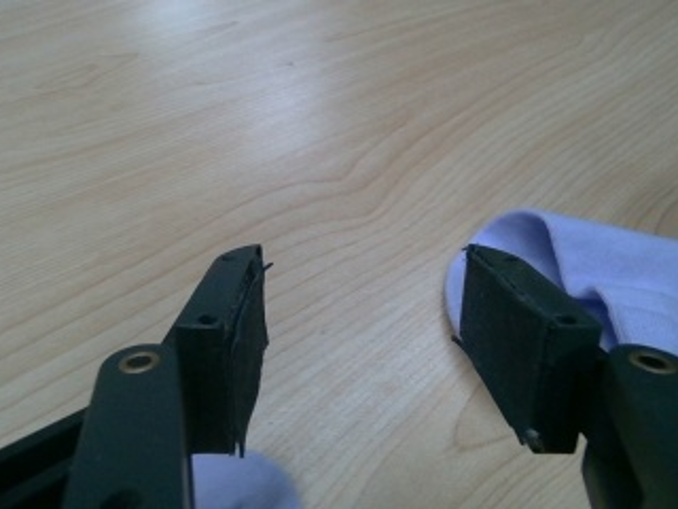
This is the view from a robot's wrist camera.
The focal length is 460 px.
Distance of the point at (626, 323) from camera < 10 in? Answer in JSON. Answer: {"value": true}
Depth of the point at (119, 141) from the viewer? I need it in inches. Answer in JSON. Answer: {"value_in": 9.0}
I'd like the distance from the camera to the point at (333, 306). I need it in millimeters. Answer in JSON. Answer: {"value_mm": 180}
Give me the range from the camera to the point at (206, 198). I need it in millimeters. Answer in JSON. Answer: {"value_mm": 210}
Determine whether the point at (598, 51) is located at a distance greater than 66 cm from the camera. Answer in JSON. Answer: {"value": false}
